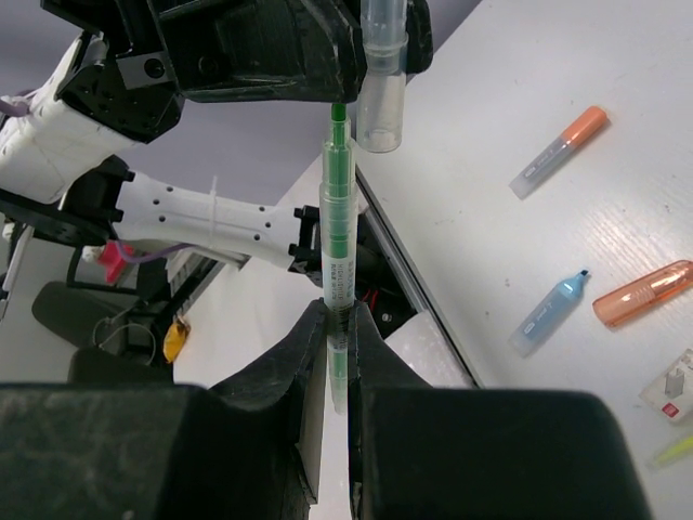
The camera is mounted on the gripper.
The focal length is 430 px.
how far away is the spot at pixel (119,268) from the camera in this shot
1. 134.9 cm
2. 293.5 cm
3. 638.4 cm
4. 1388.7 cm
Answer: 1. 134.9 cm
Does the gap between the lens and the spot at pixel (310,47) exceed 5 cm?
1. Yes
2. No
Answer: 1. Yes
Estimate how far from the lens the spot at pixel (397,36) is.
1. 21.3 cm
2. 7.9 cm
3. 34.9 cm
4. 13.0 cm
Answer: 2. 7.9 cm
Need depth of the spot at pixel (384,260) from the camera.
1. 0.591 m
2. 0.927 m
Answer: 1. 0.591 m
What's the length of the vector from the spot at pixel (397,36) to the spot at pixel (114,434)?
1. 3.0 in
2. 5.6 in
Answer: 1. 3.0 in
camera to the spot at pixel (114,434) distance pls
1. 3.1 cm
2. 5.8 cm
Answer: 1. 3.1 cm
